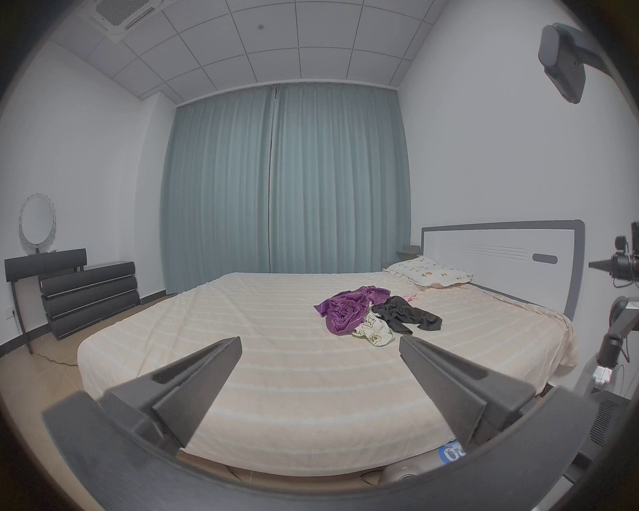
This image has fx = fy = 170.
Question: What is the distance between the camera and the point at column 390, row 151 in m? Tell me briefly.
Answer: I'd say 1.87 metres.

Question: does the point at column 437, row 234 sit closer to the lens than the point at column 159, row 266 does
Answer: yes

Question: Q: distance between the point at column 437, row 234 and the point at column 355, row 211 in m? Tell me briefly.
Answer: I'd say 0.91 metres.

Question: Could you tell me how far apart the point at column 159, row 266 and the point at column 390, row 151 really are in m? Tell me briefly.
Answer: Around 3.43 metres.

Question: Please give distance of the point at column 290, row 143 from the point at column 267, row 114. (Unit: m) Tell me briefly.
Answer: They're about 0.56 metres apart.

Question: How far into the scene is the point at column 369, row 185, counting from the camera in m? Tell me briefly.
Answer: 1.90 metres, roughly.

